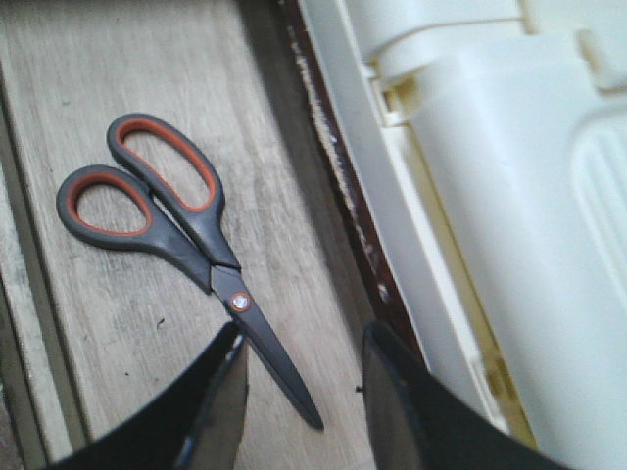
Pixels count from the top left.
Prompt: Vertically, in the gripper's view, how far is the white plastic moulding @ (508,195) from the jaws' center line?
Response: Up by 2.2 centimetres

Prompt: would 40 centimetres of forward travel leave the gripper short of the scissors @ (180,230)
(Y/N)
Response: N

Prompt: lateral offset of the scissors @ (180,230) from the end effector's fingertips.
Response: Left by 7.1 centimetres

Prompt: How far in front of the tool tip does the white plastic moulding @ (508,195) sit along the gripper's pointing direction, ignoring sideways offset?
Response: 6.1 centimetres

Prompt: Lateral offset, tool tip to the white plastic moulding @ (508,195)?
Response: Right by 6.7 centimetres

